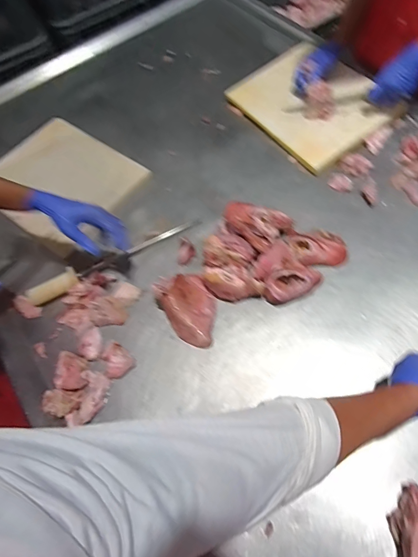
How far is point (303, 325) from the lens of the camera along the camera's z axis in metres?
0.700

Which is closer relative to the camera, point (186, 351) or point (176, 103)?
point (186, 351)

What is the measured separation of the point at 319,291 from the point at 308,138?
0.408 meters

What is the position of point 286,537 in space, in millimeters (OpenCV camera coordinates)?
(121, 405, 537)

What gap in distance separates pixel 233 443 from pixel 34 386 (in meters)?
0.605

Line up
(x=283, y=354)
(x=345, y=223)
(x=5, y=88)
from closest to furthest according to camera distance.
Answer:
(x=283, y=354) → (x=345, y=223) → (x=5, y=88)

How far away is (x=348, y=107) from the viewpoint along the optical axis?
89.6cm

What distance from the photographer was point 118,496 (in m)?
0.211

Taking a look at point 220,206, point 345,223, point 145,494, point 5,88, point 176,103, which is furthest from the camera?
point 5,88

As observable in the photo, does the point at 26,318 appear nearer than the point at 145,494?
No

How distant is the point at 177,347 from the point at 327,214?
44.8cm

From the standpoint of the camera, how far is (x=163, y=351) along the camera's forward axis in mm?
723

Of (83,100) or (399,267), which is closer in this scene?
(399,267)

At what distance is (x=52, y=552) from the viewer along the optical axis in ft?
0.545

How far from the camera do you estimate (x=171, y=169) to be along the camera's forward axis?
0.955m

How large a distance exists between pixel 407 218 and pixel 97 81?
968 millimetres

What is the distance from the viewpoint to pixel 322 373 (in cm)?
64.6

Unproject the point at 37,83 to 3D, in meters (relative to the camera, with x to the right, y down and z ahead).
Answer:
(-0.516, -0.591, 1.186)

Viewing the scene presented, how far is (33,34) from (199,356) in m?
1.115

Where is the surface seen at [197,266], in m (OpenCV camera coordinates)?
(-0.023, -0.025, 0.805)

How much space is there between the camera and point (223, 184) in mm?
916

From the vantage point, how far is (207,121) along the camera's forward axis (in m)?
1.003

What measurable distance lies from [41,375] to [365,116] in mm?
948
